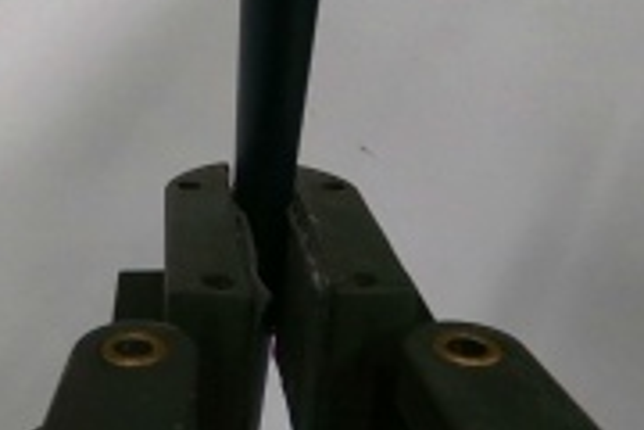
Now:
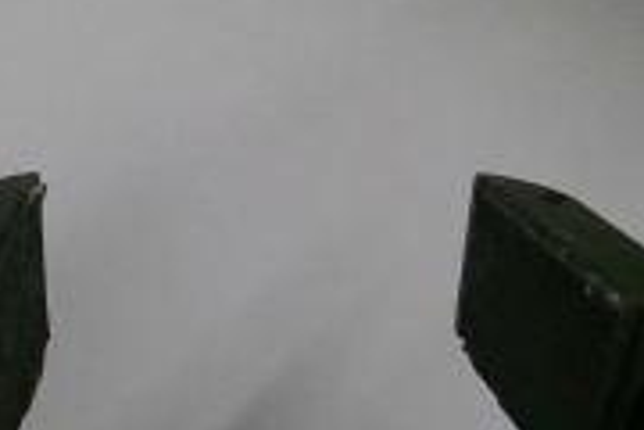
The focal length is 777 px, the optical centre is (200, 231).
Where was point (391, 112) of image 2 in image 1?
out of view
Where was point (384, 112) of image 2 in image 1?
out of view
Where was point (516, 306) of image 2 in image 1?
on the gripper
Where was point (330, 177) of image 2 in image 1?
out of view
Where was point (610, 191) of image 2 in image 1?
hidden
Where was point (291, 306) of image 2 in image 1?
out of view
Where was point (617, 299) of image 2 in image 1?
on the gripper
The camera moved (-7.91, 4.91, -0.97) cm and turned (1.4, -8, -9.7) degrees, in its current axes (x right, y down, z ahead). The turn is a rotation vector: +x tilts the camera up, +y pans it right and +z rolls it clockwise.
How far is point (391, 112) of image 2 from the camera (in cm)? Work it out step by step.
In image 1: out of view, so can't triangulate
Depth ~ 19.9 cm
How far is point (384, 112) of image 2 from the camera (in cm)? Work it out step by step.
In image 1: out of view, so can't triangulate
Depth ~ 19.9 cm
